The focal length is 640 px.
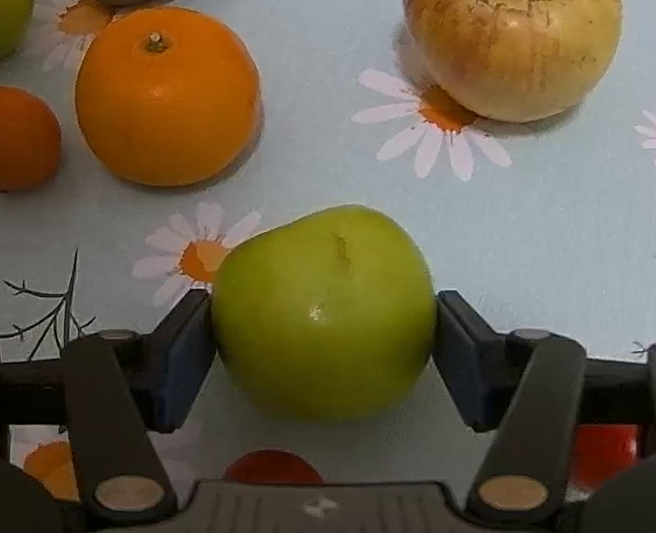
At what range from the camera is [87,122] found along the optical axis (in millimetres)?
181

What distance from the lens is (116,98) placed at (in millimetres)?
173

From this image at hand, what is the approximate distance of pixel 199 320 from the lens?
0.413 ft

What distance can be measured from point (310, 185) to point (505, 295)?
69mm

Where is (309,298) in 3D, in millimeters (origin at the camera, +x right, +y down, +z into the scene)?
(-3, 6, 119)

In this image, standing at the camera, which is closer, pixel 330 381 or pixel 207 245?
pixel 330 381

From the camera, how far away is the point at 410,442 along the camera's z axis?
166 mm

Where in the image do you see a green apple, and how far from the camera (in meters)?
[324,312], 0.118 meters

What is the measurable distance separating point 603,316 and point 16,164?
0.602 feet

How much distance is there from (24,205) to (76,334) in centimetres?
5.2

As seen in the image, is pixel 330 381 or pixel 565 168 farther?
pixel 565 168

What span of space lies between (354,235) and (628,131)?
144 millimetres

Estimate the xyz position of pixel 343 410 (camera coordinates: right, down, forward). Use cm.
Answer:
(0.3, 2.9, 12.7)

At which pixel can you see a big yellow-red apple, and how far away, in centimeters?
(512,22), 17.0 centimeters

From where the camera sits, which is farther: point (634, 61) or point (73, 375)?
point (634, 61)

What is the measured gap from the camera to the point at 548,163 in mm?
209

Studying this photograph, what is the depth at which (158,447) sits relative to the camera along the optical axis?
0.536ft

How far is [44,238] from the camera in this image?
0.193 metres

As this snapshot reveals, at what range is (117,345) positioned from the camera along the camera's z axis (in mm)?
102
